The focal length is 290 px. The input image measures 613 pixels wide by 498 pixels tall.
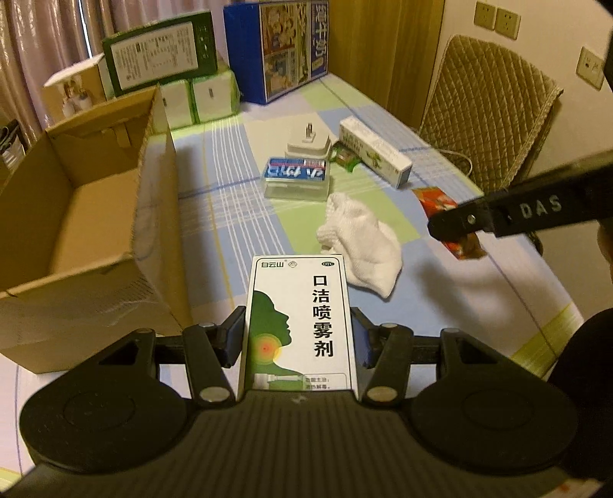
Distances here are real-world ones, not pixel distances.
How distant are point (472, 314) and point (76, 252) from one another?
0.483 metres

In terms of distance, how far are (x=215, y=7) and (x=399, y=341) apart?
1.615 metres

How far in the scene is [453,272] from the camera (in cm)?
28.4

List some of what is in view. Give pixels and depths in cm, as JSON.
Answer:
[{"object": "checked tablecloth", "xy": [238, 215], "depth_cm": 34.6}, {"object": "white-and-green cardboard spray box", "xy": [297, 322], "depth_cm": 13.9}, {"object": "open brown corrugated carton", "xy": [88, 215], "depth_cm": 34.4}, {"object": "white knitted sock", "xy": [364, 245], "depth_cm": 26.1}]

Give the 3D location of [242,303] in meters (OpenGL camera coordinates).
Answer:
(-0.054, -0.058, -0.265)

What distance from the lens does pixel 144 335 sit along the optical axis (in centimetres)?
8.4

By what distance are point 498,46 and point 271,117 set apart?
2.339 feet

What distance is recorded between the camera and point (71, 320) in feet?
0.492

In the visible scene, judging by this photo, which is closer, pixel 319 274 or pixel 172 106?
pixel 319 274

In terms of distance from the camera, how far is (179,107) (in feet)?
1.520

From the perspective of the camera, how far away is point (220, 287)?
0.276 metres

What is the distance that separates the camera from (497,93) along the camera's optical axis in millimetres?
593

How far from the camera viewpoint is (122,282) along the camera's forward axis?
0.475 feet

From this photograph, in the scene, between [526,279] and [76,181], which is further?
[76,181]

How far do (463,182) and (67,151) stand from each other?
645mm

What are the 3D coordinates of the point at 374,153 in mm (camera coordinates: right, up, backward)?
(103, 123, -373)

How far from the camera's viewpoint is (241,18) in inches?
16.29

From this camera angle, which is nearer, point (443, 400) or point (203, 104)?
point (443, 400)
